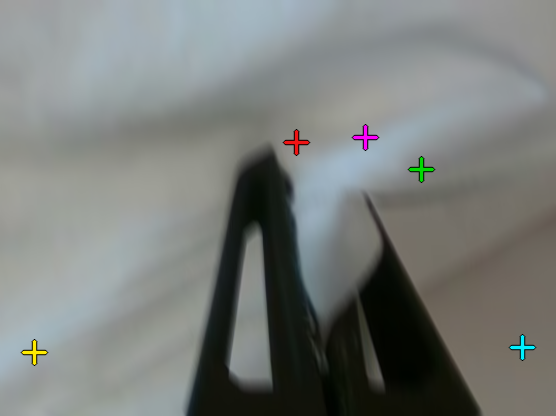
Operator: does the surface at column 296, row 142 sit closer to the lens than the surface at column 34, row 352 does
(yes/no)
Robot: Yes
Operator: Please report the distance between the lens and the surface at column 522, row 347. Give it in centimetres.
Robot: 17.1
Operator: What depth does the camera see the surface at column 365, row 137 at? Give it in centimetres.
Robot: 11.8
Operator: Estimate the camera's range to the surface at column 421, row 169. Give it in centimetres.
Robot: 11.4
